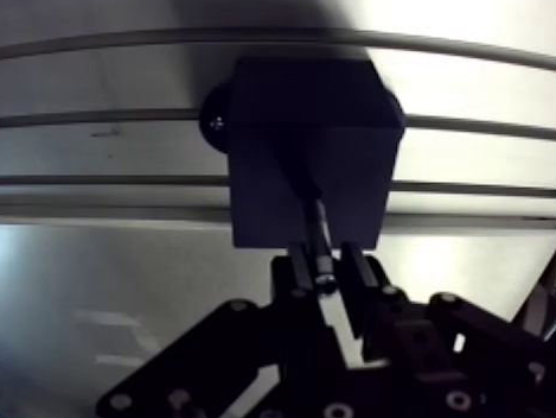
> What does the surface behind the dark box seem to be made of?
It seems to be made of bare, silvery metal.
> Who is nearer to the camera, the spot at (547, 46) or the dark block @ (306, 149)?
Should be the dark block @ (306, 149).
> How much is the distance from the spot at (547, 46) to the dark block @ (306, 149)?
I'd say 167 millimeters.
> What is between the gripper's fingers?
A thin metal rod or pin
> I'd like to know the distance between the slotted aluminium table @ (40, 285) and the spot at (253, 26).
approx 288 millimeters
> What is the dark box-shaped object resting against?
A pale metal surface with long grooves
